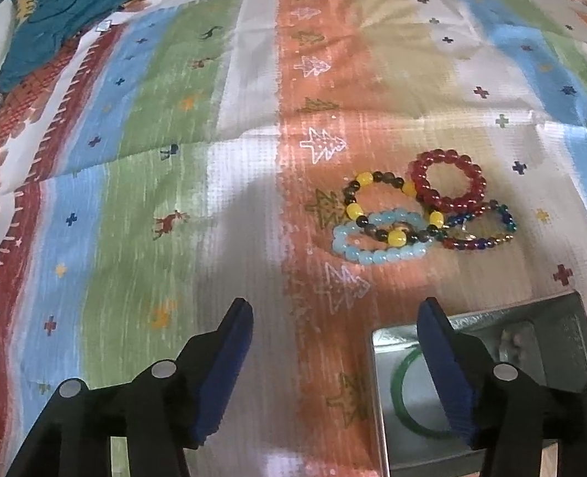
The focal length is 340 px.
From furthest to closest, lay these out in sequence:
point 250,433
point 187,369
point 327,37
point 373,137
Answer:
point 327,37 → point 373,137 → point 250,433 → point 187,369

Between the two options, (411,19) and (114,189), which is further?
(411,19)

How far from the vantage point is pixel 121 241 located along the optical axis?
285 millimetres

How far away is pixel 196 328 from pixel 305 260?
98 mm

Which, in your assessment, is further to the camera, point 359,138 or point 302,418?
point 359,138

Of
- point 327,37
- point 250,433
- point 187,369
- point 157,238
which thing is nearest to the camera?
point 187,369

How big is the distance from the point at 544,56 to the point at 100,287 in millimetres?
628

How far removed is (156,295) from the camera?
255 mm

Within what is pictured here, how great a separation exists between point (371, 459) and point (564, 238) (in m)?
0.245

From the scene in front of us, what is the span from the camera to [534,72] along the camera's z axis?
329 millimetres

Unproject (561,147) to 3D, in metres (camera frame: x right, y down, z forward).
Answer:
(0.286, -0.096, 0.270)

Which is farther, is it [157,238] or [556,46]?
[556,46]

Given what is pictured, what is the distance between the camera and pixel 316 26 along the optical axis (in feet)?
1.319

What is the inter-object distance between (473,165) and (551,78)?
0.236m

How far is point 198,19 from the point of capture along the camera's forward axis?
1.488ft

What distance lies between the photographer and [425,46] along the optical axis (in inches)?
14.31

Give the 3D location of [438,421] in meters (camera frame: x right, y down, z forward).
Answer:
(0.093, 0.125, 0.188)

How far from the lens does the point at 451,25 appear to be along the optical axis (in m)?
0.385

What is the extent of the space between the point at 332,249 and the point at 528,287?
166 millimetres

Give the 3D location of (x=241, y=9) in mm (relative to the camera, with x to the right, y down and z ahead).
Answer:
(-94, -359, 446)

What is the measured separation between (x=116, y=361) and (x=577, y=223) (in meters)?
0.418

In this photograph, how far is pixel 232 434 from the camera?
0.648 feet

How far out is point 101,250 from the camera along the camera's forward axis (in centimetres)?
28.4
